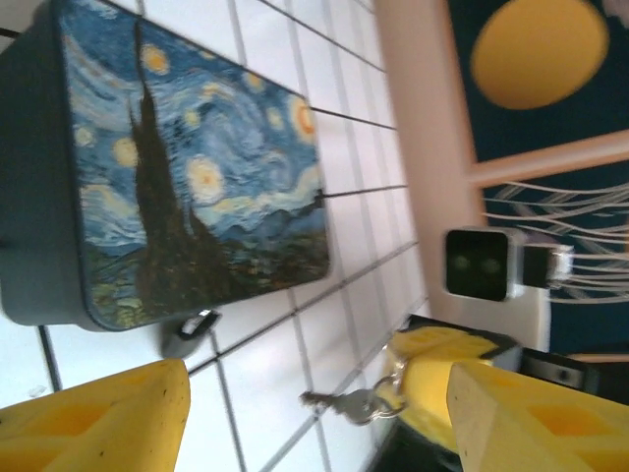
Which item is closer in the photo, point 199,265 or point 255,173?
point 199,265

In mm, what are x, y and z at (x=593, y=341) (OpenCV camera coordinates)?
(461, 170, 632)

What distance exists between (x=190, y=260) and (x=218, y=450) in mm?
163

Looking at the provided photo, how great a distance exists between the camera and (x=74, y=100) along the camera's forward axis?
0.14m

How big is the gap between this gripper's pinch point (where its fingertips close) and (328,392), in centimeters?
31.6

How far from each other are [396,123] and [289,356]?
1.629 ft

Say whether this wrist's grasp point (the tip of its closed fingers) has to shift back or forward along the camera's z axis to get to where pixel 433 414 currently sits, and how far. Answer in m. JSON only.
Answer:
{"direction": "forward", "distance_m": 0.065}

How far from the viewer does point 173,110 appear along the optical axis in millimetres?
171

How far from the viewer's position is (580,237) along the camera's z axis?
0.62 m

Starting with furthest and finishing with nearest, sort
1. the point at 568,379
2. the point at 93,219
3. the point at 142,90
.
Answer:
1. the point at 568,379
2. the point at 142,90
3. the point at 93,219

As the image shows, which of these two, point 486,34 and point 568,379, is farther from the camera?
point 486,34

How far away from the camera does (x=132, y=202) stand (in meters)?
0.15

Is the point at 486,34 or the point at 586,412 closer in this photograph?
the point at 586,412

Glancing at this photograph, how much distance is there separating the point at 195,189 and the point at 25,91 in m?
0.07

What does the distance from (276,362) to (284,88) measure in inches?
8.42

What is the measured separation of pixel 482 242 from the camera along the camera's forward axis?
22.5 cm

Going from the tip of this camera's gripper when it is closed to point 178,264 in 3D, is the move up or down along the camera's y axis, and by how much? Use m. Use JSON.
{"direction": "up", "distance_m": 0.023}

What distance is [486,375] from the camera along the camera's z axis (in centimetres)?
8.1

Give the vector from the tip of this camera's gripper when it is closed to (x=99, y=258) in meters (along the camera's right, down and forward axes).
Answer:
(-0.076, -0.027, 0.042)

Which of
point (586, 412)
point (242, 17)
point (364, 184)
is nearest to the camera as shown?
point (586, 412)

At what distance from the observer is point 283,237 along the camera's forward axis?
9.02 inches

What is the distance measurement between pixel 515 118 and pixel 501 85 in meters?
0.06

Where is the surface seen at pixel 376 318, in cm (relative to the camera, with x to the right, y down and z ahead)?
(8.4, 10.4, 50.7)

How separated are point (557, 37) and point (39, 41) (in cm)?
70.9

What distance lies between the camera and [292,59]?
414 millimetres

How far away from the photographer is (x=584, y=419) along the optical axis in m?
0.07

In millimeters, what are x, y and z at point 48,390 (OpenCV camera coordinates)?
(-124, 72, 181)
